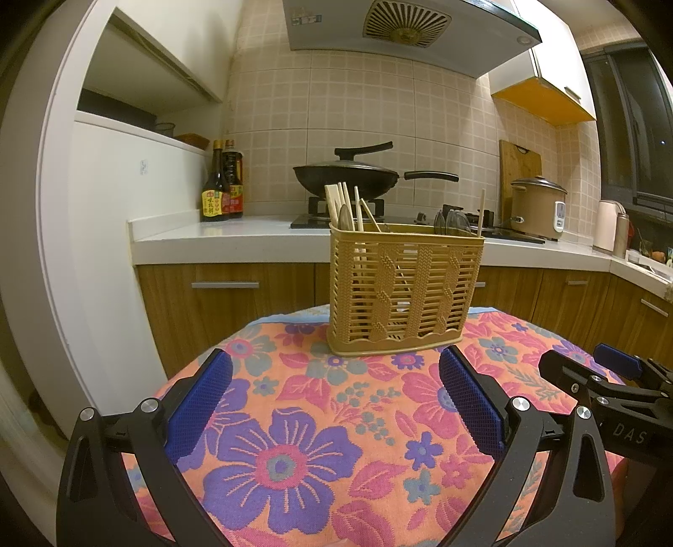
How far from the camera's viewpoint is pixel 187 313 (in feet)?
1.591

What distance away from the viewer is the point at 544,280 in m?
0.537

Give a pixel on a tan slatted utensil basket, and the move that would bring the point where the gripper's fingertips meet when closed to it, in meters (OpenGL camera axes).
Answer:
(403,294), offset (0.074, 0.018, -0.146)

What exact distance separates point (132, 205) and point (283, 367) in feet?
1.569

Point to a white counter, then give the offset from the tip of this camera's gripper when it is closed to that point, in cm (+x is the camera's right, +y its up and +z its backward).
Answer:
(235, 239), offset (-17.9, 10.5, -30.3)

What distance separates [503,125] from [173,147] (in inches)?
55.41

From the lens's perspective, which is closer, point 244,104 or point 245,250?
point 245,250

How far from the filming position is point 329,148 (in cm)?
93.9

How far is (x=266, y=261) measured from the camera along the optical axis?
45.1cm

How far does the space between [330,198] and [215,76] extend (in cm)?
89.5

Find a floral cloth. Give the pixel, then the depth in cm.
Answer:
[320, 420], 20.0 cm

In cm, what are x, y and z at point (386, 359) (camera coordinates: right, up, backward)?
(5.9, -9.4, -28.8)

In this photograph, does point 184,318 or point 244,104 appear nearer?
point 184,318

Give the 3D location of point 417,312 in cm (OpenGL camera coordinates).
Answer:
(9.5, -3.9, -28.8)

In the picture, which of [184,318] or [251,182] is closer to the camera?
[184,318]

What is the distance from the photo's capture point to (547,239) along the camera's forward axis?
0.787 m

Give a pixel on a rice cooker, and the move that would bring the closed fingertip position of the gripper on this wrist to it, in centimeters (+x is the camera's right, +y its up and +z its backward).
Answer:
(536, 205), offset (79.1, 32.4, -63.4)

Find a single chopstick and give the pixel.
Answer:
(481, 211)

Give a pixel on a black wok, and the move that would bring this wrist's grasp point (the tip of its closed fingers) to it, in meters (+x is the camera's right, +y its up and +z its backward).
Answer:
(348, 174), offset (0.032, 0.296, -0.480)

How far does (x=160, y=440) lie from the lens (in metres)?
0.050

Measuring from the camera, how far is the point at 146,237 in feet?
1.491

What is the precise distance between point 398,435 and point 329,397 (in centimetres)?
7.5

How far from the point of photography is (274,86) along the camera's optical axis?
0.829 metres
